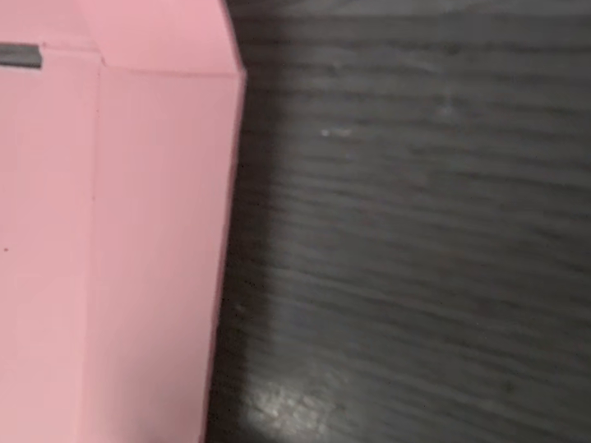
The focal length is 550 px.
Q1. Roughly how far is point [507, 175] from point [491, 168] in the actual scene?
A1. Roughly 0.002 m

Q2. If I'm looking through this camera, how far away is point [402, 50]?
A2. Roughly 0.088 m

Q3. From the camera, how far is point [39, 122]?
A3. Roughly 0.110 m

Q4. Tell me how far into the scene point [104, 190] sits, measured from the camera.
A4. Roughly 0.106 m

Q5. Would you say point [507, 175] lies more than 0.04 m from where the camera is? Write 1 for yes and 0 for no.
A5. 1

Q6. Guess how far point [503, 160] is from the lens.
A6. Roughly 0.086 m

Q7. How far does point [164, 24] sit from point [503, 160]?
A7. Roughly 0.057 m

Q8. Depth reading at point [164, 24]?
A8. Roughly 0.094 m

